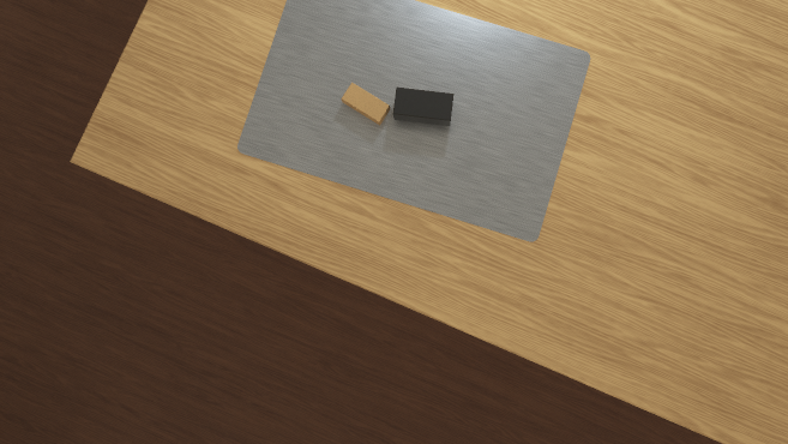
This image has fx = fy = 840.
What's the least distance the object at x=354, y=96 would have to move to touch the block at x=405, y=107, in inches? 0.3
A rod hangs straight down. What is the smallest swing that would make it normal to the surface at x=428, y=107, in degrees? 0
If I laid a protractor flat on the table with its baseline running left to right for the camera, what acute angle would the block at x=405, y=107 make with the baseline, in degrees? 7
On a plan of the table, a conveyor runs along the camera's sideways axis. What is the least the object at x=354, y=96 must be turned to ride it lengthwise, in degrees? 32
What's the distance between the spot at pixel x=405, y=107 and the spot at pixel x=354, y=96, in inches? 2.9
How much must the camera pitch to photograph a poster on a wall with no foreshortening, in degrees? 85
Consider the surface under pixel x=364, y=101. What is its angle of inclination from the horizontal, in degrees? 0
